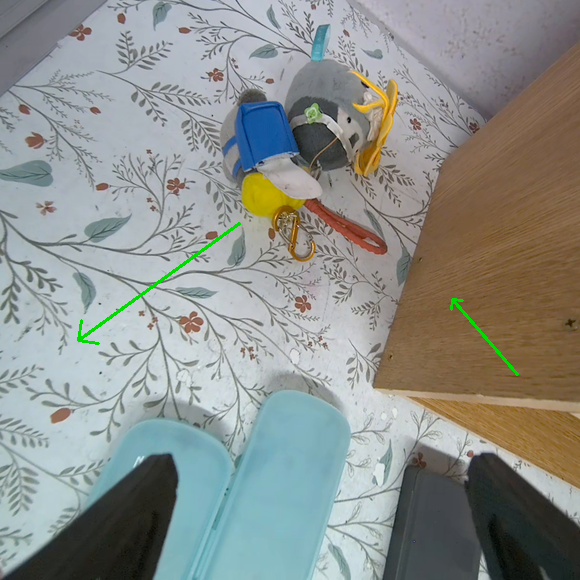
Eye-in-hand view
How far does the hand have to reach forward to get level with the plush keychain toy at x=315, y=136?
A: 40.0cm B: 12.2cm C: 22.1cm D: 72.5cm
C
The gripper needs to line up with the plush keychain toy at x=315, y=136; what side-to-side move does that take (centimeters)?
left 1.2cm
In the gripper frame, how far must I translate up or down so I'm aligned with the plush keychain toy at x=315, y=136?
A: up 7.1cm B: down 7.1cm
A
